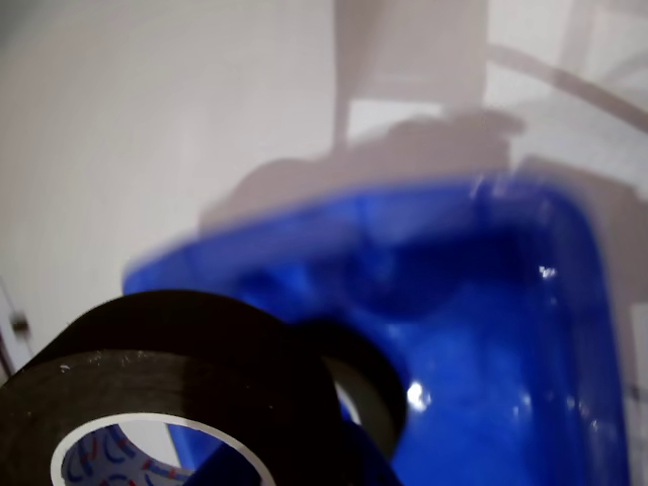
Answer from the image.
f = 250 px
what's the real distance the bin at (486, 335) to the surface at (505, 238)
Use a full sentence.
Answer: Between the bin at (486, 335) and the surface at (505, 238), the distance is 5.5 cm.
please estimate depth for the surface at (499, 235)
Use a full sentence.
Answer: The estimated depth of the surface at (499, 235) from the camera is 12.0 cm.
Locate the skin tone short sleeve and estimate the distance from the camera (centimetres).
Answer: No skin tone short sleeve in view, so I can't say.
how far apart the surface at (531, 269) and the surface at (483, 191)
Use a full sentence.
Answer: The actual distance between the surface at (531, 269) and the surface at (483, 191) is close to 4.4 cm.
